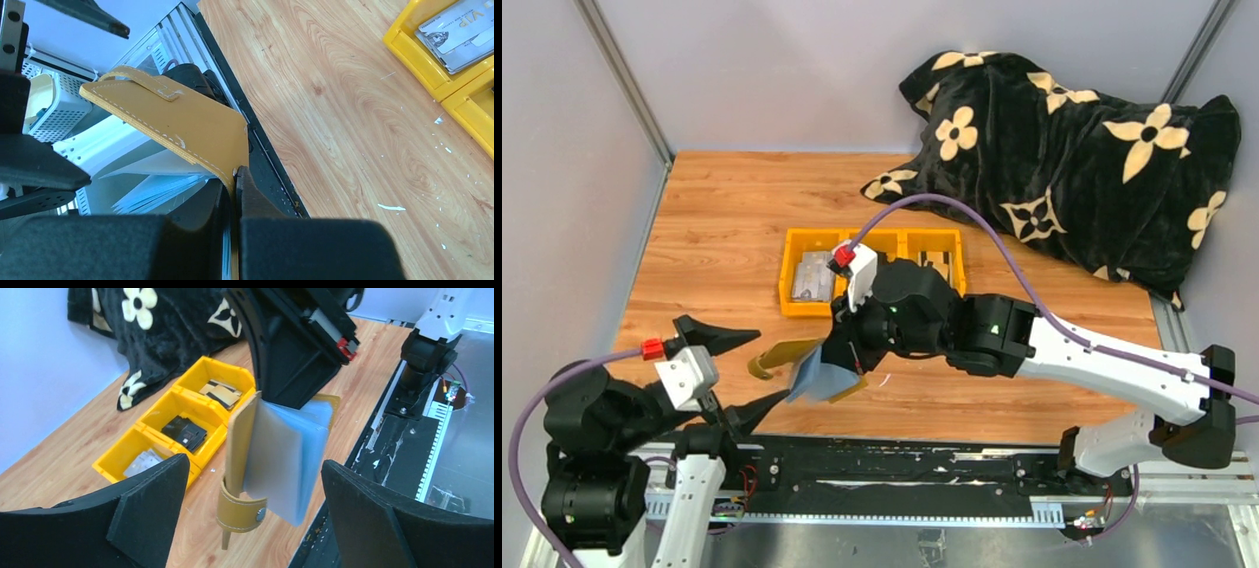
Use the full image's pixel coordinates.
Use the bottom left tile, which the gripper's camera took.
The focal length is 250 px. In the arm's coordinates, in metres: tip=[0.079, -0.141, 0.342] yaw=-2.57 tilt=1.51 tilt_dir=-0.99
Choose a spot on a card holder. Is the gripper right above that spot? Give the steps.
Card holder: pixel (274, 454)
Spot straight below the gripper: (288, 560)
Error right in the image ≈ 0.009 m, ignoring height (the point only appears left of the landing spot because of the viewpoint)
Error up in the image ≈ 0.033 m
Image right, in the arm's axes = (cos(yaw), sin(yaw)) = (cos(-2.57), sin(-2.57)) = (-0.841, -0.541)
Image up, in the arm's axes = (-sin(yaw), cos(yaw)) = (0.541, -0.841)
Move = error right * image right + error up * image up = 0.009 * (-0.841, -0.541) + 0.033 * (0.541, -0.841) = (0.010, -0.033) m
Goal = tip + move = (0.079, -0.141) + (0.010, -0.033) = (0.089, -0.174) m
Distance to move = sqrt(0.010^2 + (-0.033)^2) = 0.034 m
Lined up (within 0.02 m)? 0.034 >= 0.02, so no
